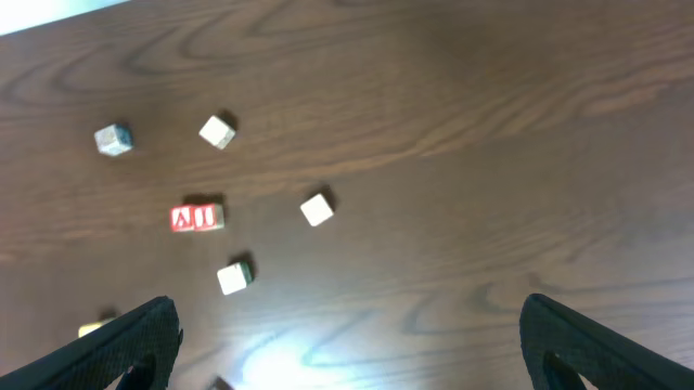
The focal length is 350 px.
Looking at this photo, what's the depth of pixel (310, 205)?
About 45.2 centimeters.
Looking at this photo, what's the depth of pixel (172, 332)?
About 9.5 centimeters.
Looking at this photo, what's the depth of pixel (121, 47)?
About 53.3 centimeters.
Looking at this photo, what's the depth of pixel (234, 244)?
About 48.5 centimeters.
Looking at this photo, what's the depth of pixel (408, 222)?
About 47.0 centimeters.
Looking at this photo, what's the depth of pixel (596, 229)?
About 45.0 centimeters.
